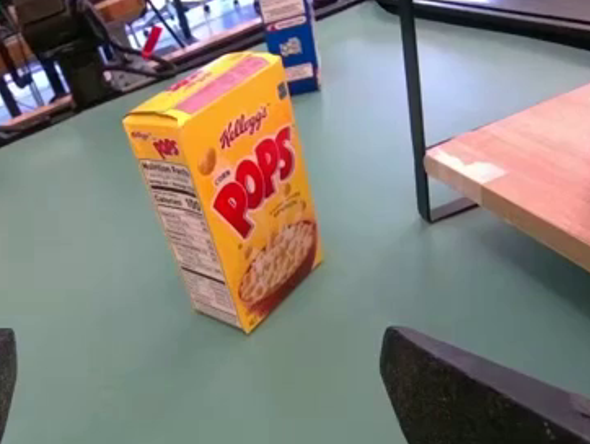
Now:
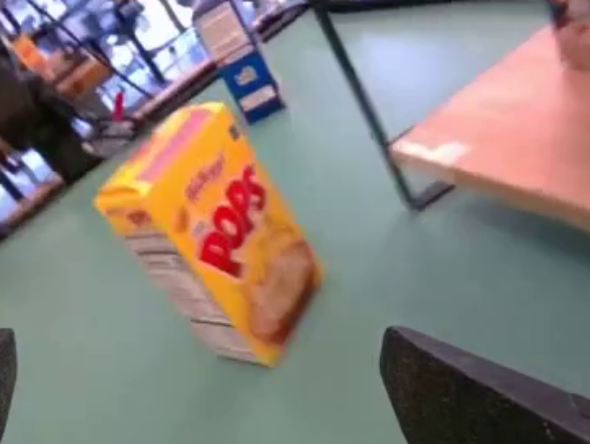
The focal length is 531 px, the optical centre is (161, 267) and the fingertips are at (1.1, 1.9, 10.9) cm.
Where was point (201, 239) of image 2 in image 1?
[221, 187]
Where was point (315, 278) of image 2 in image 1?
[313, 259]
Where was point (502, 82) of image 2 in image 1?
[551, 119]
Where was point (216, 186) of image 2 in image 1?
[249, 139]
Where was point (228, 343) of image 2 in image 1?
[214, 300]
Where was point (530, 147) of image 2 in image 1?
[566, 187]
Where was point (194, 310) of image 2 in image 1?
[189, 259]
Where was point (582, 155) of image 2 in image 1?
out of view
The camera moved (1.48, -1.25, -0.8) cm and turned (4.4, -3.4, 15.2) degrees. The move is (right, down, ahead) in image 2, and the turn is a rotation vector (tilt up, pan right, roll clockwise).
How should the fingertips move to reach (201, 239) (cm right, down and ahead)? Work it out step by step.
Match in image 1: (221, 187)
Lens distortion: small
Without the rotation = (221, 187) rotated by (-4.4, 3.4, -15.2) degrees = (234, 210)
Parallax in x = 234 - 201 = 33 px
Pixels from centre = 234 - 161 = 73 px
Depth = (focal length * move right - pixels from centre * move ahead) / parallax = (531 * 1.48 - 73 * (-0.8)) / 33 = (785.88 - (-58.4)) / 33 = 844.28 / 33 = 25.6 cm
Right of the camera = (x - centre x) * depth / focal length = (201 - 161) * 25.6 / 531 = 1.9 cm
Down from the camera = (y - centre y) * depth / focal length = (239 - 267) * 25.6 / 531 = -1.3 cm
Offset = (right, down, depth) - fingertips = (1.9, -1.3, 25.6) - (1.1, 1.9, 10.9) = (0.8, -3.2, 14.7) cm
Is that point where the fingertips would close? no
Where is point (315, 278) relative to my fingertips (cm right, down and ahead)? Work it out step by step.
Match in image 1: (313, 259)
Lens distortion: small
Without the rotation = (313, 259) rotated by (-4.4, 3.4, -15.2) degrees = (345, 255)
Parallax in x = 345 - 315 = 30 px
Pixels from centre = 345 - 161 = 184 px
Depth = (focal length * move right - pixels from centre * move ahead) / parallax = (531 * 1.48 - 184 * (-0.8)) / 30 = (785.88 - (-147.2)) / 30 = 933.08 / 30 = 31.1 cm
Right of the camera = (x - centre x) * depth / focal length = (315 - 161) * 31.1 / 531 = 9.0 cm
Down from the camera = (y - centre y) * depth / focal length = (278 - 267) * 31.1 / 531 = 0.6 cm
Offset = (right, down, depth) - fingertips = (9.0, 0.6, 31.1) - (1.1, 1.9, 10.9) = (7.9, -1.3, 20.2) cm
Is that point where the fingertips would close? no
